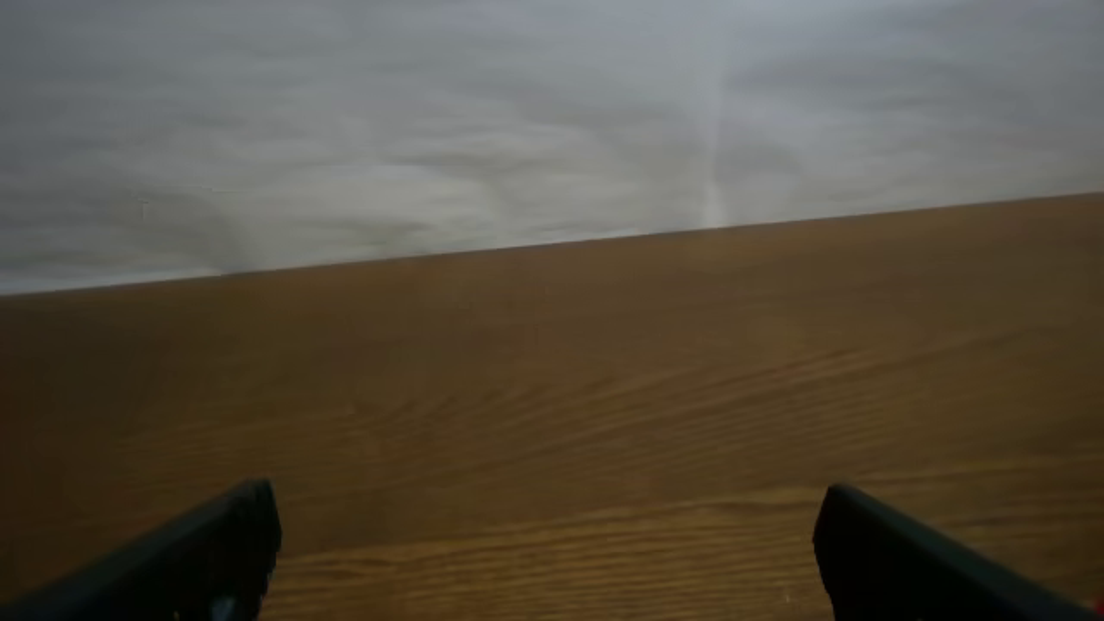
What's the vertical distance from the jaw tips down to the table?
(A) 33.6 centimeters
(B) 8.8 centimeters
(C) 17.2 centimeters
(C)

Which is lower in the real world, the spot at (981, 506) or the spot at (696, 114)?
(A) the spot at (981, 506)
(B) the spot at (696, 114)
(A)

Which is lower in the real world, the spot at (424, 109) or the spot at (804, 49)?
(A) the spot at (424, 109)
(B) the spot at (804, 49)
(A)

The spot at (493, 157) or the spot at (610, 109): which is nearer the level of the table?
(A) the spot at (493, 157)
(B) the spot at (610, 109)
(A)

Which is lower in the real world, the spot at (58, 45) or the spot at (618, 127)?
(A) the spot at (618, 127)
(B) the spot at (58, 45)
(A)

